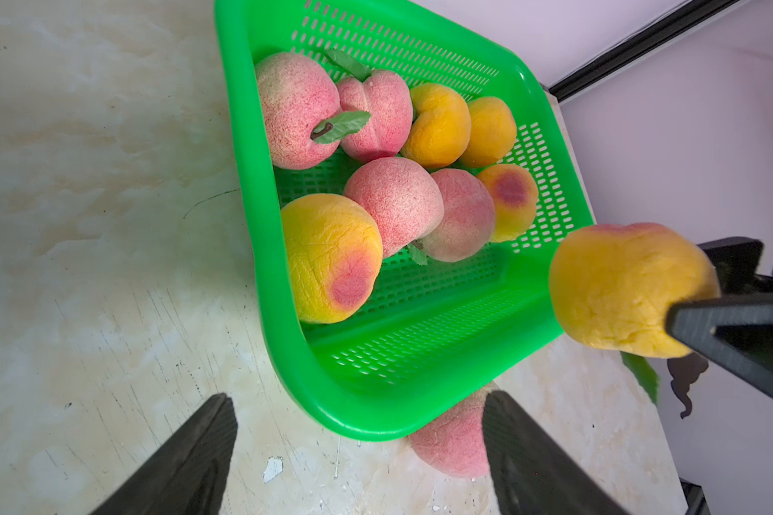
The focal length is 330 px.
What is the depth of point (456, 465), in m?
0.227
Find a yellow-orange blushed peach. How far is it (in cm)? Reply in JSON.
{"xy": [613, 288], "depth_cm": 17.3}
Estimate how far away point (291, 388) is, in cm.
13.5
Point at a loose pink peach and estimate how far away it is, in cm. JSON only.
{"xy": [447, 446], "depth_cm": 22.6}
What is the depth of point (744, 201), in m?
0.546
